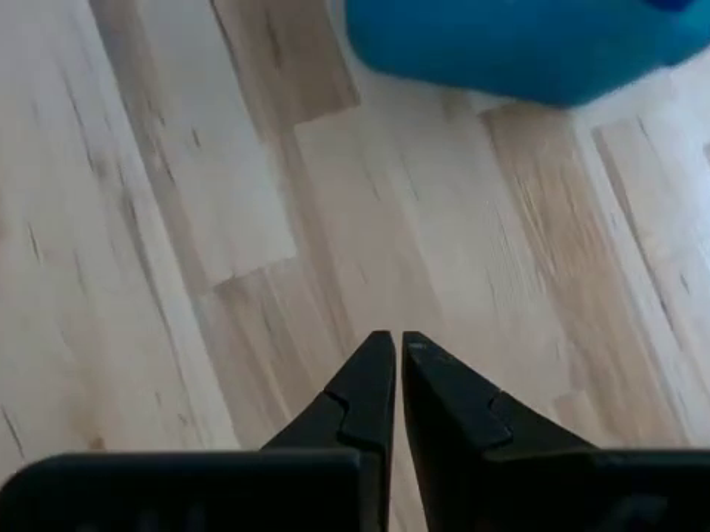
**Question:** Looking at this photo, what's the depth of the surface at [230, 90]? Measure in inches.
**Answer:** 7.4 in

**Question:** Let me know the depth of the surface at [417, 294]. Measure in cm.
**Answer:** 18.7 cm

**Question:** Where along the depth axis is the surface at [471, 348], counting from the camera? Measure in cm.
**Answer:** 18.7 cm

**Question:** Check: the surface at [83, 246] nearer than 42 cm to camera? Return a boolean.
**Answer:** true

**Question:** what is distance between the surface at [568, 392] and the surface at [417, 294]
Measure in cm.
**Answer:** 7.2 cm

